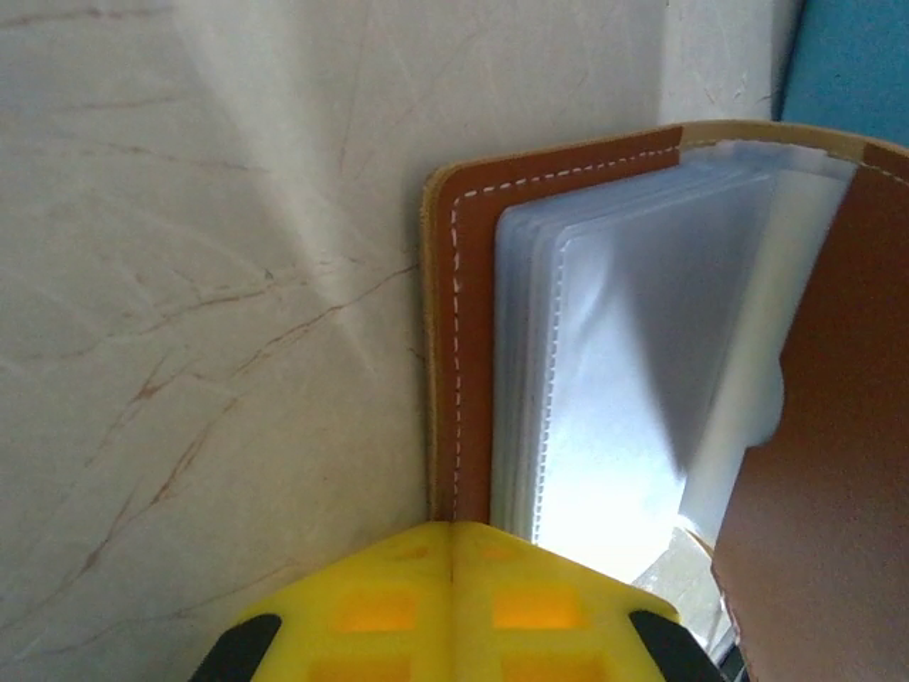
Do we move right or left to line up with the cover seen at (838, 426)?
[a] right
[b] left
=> [a] right
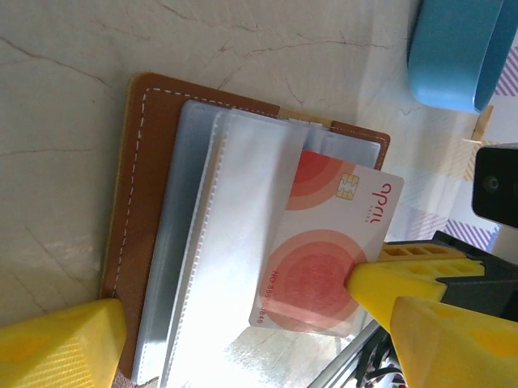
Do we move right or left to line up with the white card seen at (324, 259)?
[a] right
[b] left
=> [a] right
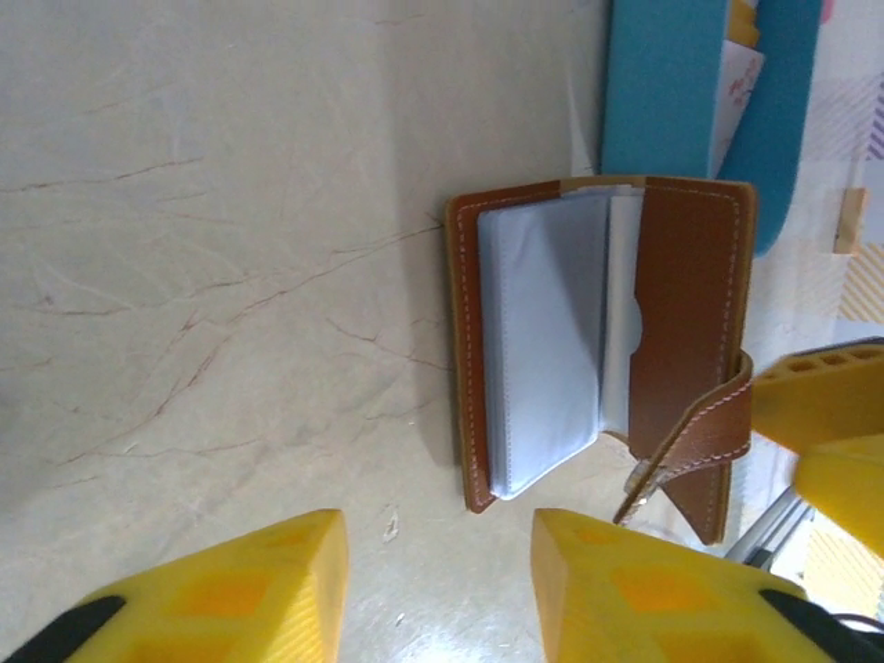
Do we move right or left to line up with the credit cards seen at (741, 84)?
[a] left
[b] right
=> [b] right
